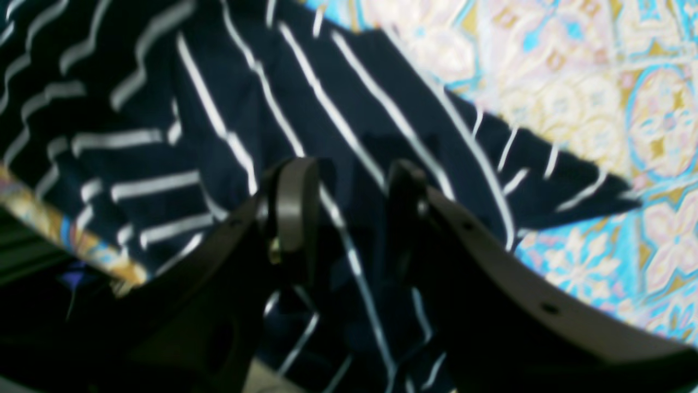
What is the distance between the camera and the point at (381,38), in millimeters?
173 millimeters

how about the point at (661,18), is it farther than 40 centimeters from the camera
nope

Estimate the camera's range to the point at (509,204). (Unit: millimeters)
192 millimeters

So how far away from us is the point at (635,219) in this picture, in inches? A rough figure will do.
8 inches

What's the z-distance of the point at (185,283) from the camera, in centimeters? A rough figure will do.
6 centimeters

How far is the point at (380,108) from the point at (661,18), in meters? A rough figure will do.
0.21 meters

